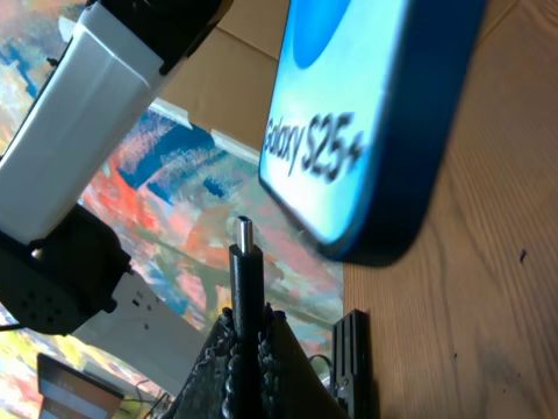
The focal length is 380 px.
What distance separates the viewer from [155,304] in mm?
345

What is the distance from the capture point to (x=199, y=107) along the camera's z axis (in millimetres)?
801

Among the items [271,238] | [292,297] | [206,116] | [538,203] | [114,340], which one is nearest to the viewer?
[114,340]

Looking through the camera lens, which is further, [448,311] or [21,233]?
[448,311]

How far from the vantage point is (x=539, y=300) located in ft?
1.168

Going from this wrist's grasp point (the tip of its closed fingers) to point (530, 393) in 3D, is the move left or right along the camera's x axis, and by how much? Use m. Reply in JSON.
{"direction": "right", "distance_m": 0.212}

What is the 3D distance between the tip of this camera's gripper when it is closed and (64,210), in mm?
245

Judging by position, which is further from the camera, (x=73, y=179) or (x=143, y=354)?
(x=143, y=354)

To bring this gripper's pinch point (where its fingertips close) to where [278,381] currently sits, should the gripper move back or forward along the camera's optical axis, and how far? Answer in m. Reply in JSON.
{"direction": "back", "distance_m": 0.028}

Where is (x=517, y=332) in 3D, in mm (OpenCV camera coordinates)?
(212, 110, 359)

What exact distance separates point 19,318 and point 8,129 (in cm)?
83.4

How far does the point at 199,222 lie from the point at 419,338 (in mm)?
705

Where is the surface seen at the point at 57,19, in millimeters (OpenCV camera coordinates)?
(-444, -382, 708)

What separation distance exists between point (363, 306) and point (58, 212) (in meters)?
0.468

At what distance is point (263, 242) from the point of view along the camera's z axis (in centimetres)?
105.3

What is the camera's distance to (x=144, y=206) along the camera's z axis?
1.027m

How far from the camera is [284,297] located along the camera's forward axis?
1185 millimetres

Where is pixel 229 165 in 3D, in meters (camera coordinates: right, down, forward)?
(-0.121, -0.106, 0.910)

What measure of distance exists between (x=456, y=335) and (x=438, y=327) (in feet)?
0.090

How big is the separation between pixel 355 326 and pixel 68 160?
458 millimetres

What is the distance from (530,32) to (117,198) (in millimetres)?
946

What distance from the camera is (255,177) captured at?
0.920 m

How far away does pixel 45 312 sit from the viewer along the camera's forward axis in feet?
0.917

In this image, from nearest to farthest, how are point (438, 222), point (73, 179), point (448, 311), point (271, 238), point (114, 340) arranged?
point (73, 179) → point (114, 340) → point (448, 311) → point (438, 222) → point (271, 238)

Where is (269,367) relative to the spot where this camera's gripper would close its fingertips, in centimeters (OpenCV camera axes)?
(0.8, -0.5, -2.4)

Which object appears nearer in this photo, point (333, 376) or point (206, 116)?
point (333, 376)

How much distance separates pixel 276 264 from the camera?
1.101 meters
